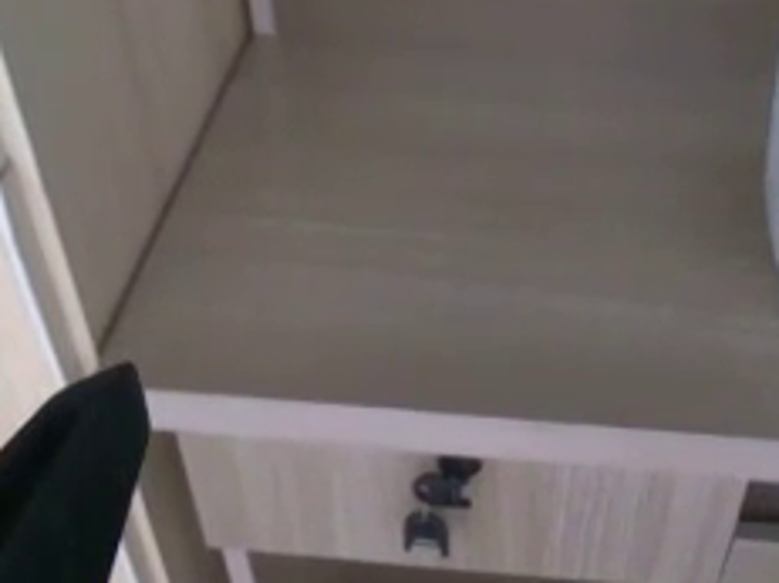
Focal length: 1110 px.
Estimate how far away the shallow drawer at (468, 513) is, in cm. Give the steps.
Actual size ≈ 28.6 cm
Opposite edges: (193, 490), (730, 535)
Size in pixels = √((730 − 193)² + (535 − 490)²) = 539 px
Depth = focal length × actual size / size in pixels = 1110 × 28.6 / 539 = 58.9 cm
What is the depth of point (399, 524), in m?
0.592
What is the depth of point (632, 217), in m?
0.613
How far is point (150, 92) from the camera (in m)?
0.568
